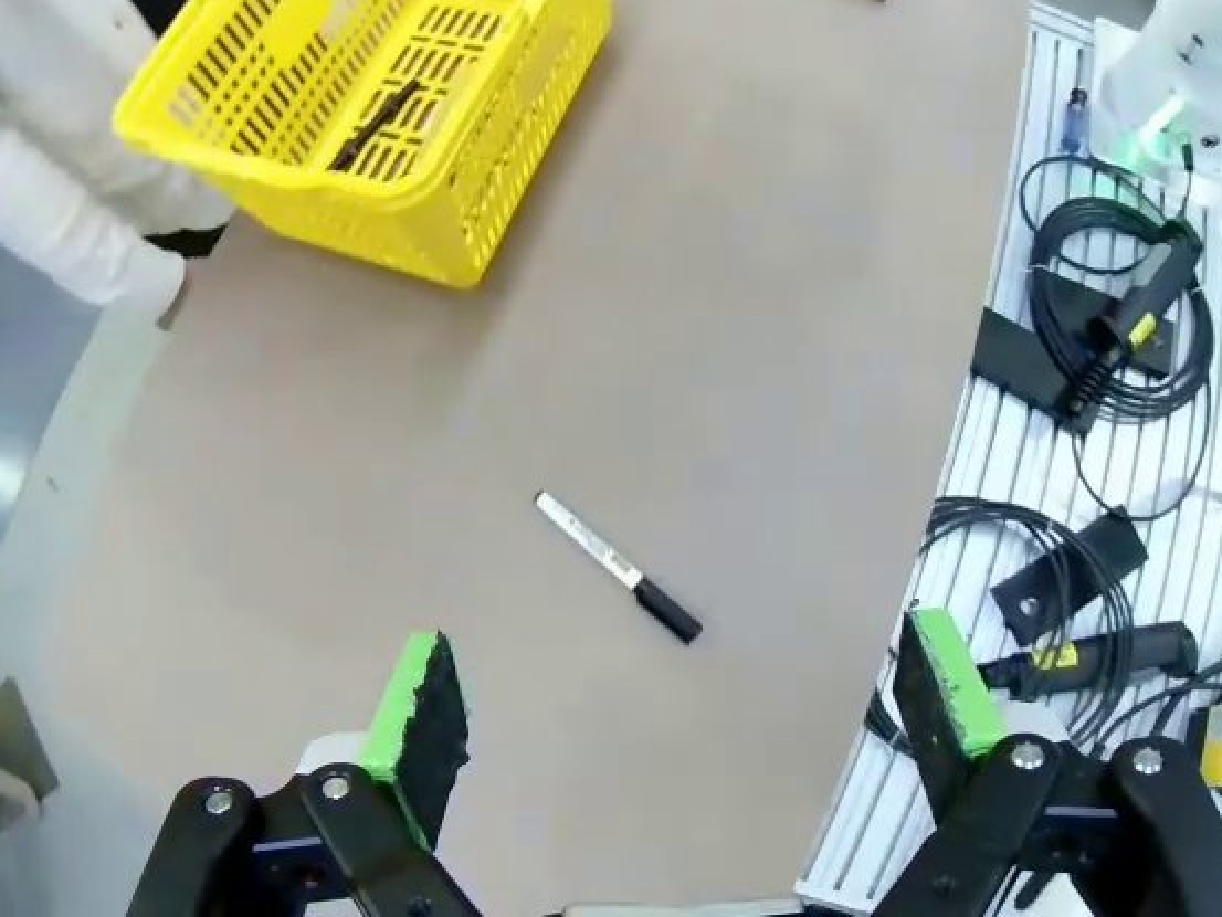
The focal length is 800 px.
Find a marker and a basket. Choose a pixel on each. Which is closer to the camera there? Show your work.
Marker: at (657, 602), depth: about 48.6 cm
Basket: at (372, 82), depth: about 63.5 cm
Comparison: 48.6 < 63.5
Answer: marker
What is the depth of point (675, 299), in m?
0.562
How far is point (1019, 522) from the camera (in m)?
0.613
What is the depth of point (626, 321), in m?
0.558
